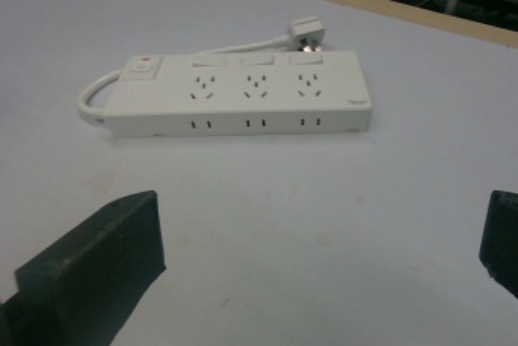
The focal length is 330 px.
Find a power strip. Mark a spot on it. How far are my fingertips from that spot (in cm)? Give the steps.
Where the fingertips would meet: at (315, 206), depth: about 11.2 cm
Power strip: at (290, 92), depth: about 26.7 cm
Forward = object depth - fingertip depth = 26.7 - 11.2 = 15.5 cm
Right of the fingertips: about -0.7 cm
Down from the fingertips: about -8.1 cm
Total distance = sqrt(forward^2 + right^2 + down^2) = sqrt(15.5^2 + (-0.7)^2 + (-8.1)^2) = 17.5 cm
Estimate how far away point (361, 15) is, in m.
0.41
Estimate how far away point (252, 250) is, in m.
0.20
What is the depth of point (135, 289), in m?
0.08
